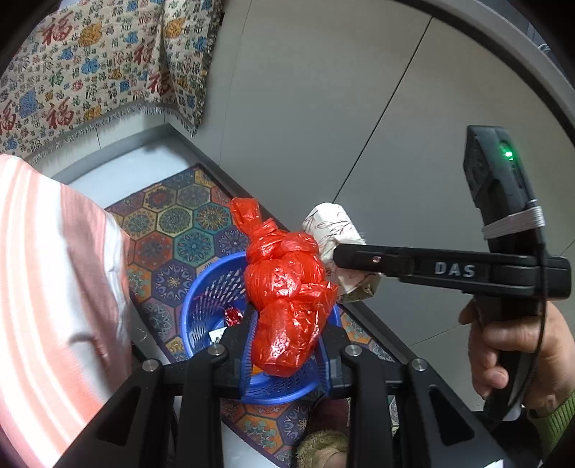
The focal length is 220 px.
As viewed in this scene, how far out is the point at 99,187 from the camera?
648 millimetres

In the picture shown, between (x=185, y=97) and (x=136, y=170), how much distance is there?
1.277 ft

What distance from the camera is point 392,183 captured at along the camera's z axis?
35.5 centimetres

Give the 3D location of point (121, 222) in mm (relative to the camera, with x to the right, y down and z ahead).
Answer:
(-553, -83, 606)

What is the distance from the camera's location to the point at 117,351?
12.6 cm

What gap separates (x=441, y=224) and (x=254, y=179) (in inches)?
19.91

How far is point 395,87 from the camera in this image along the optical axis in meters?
0.250

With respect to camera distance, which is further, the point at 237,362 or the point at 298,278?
the point at 298,278

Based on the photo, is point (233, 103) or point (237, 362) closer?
point (237, 362)

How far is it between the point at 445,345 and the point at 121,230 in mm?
714

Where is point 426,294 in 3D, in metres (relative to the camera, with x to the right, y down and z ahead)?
(0.319, 0.105, 0.407)

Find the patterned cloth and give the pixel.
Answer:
(101,72)

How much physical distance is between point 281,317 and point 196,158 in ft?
3.159

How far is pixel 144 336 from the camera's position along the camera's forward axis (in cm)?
45.6

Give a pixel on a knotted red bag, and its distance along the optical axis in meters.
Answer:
[288, 292], 0.104 meters

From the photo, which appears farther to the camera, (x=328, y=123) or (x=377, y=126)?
(x=328, y=123)

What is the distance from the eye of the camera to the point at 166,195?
721 millimetres

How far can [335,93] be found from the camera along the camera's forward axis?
0.328 metres

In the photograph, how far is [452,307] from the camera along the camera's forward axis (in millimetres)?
365
